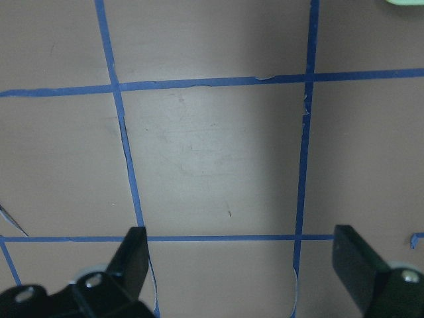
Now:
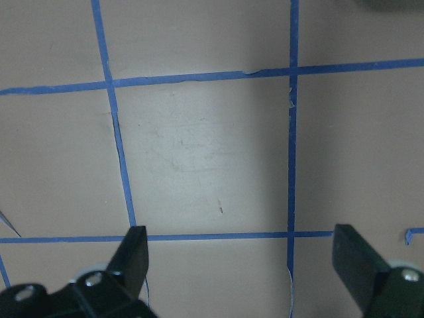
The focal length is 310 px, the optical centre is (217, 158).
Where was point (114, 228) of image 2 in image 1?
[123, 229]
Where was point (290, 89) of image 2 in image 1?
[305, 96]
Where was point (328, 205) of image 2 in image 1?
[337, 210]
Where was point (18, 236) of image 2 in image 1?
[26, 236]
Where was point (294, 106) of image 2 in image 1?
[308, 113]
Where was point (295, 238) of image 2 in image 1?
[302, 241]
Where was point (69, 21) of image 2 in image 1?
[71, 21]
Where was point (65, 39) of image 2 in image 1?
[67, 40]
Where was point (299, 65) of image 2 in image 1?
[315, 71]
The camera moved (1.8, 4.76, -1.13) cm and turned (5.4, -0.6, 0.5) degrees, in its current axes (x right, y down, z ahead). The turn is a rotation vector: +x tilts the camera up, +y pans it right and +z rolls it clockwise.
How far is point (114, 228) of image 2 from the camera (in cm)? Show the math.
Same point in image 1: (123, 229)
Lens distortion: small
Without the rotation = (123, 229) rotated by (-5.4, 0.6, -0.5) degrees = (125, 261)
Parallax in y = 261 - 228 = 33 px
Pixels from centre = 261 - 158 = 103 px
Depth = (focal length * move down - pixels from centre * move ahead) / parallax = (310 * 4.76 - 103 * (-1.13)) / 33 = (1475.6 - (-116.39)) / 33 = 1591.99 / 33 = 48.2 cm
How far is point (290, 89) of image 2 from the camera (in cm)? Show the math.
Same point in image 1: (305, 96)
Lens distortion: small
Without the rotation = (305, 96) rotated by (-5.4, 0.6, -0.5) degrees = (307, 125)
Parallax in y = 125 - 89 = 36 px
Pixels from centre = 125 - 158 = -33 px
Depth = (focal length * move down - pixels from centre * move ahead) / parallax = (310 * 4.76 - (-33) * (-1.13)) / 36 = (1475.6 - 37.29) / 36 = 1438.31 / 36 = 40.0 cm
